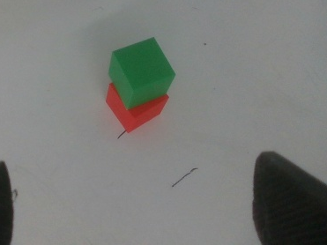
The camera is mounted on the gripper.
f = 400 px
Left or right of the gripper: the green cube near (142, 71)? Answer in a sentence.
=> For alignment with the green cube near (142, 71), the direction of travel is right.
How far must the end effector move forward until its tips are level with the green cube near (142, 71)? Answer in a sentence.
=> The fingertips would come level with the green cube near (142, 71) after a forward move of 0.276m.
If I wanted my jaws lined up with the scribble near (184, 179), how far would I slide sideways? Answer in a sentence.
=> Taken left-right from the claw, the scribble near (184, 179) is located 0.068m to the right.
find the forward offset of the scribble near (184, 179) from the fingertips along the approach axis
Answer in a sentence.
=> For the fingertips to be even with the scribble near (184, 179), the arm must advance 0.286m.
